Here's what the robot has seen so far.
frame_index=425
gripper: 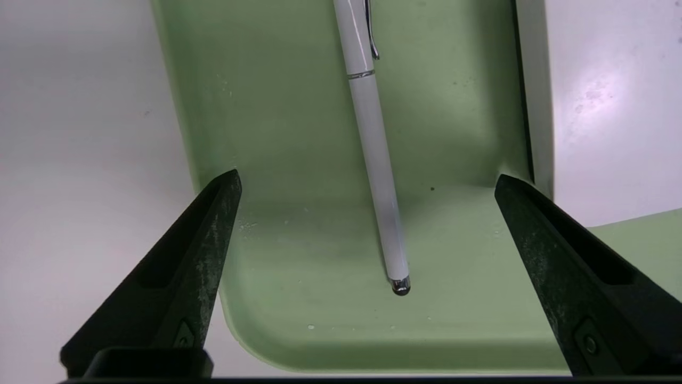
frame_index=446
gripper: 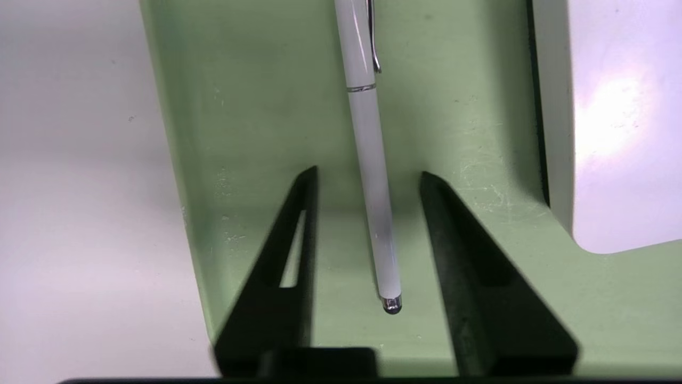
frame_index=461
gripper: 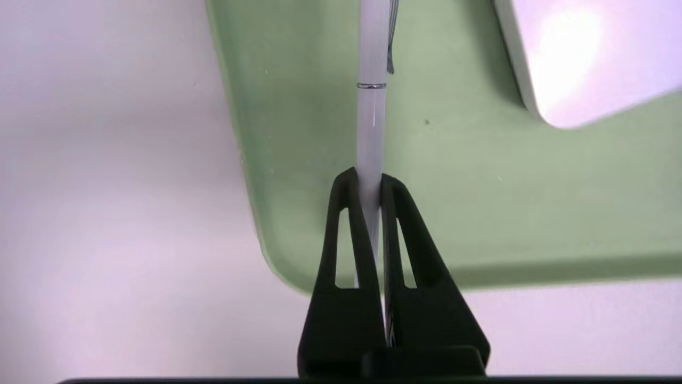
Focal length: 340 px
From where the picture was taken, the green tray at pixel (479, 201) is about 17cm away.
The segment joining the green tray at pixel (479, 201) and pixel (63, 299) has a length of 26cm.
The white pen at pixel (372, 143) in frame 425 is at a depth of 13cm.
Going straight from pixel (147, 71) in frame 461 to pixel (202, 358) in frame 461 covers 18cm.
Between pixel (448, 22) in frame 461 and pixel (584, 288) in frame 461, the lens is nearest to pixel (448, 22) in frame 461.
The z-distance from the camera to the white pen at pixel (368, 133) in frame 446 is 11cm.
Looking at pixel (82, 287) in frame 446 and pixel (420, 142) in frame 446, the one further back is pixel (82, 287) in frame 446.
